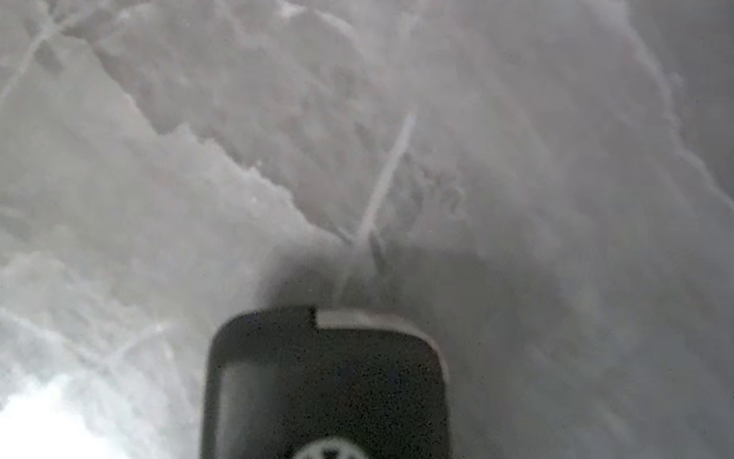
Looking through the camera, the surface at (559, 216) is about 0.104 m away.
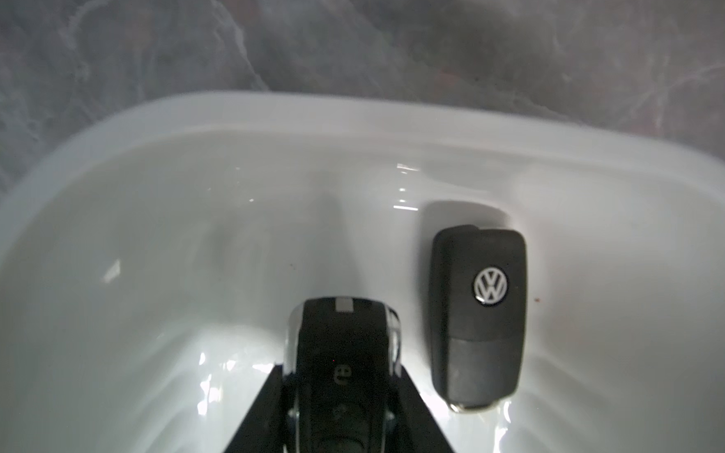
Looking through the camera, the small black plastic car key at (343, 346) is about 0.073 m away.
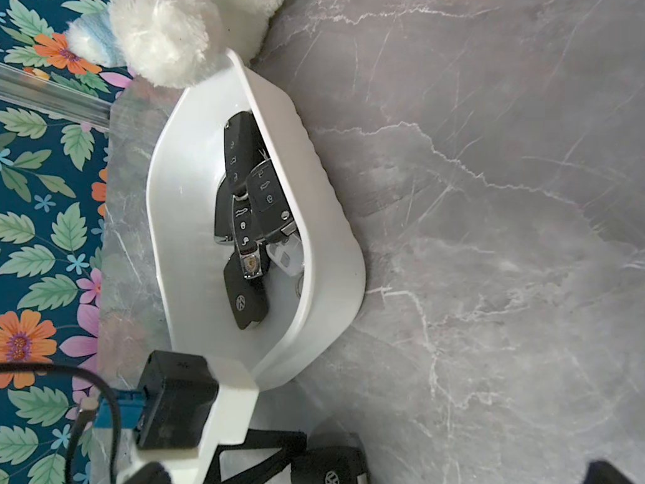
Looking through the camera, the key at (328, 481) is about 0.264 m away.
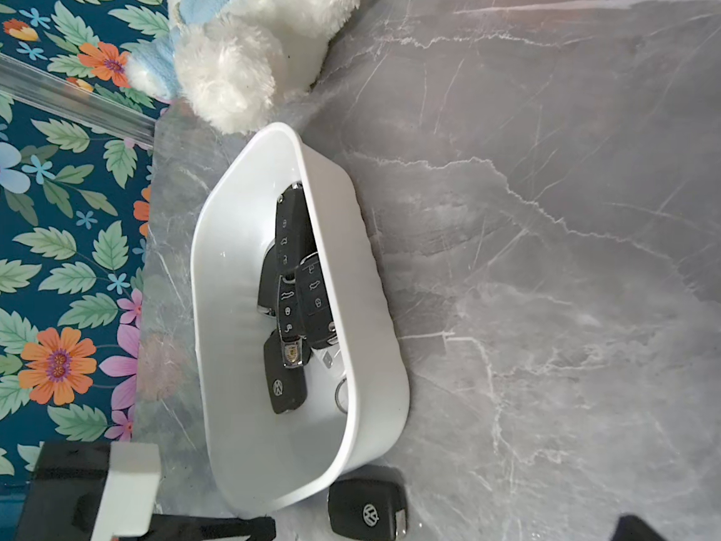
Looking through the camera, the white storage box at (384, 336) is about 0.267 m away.
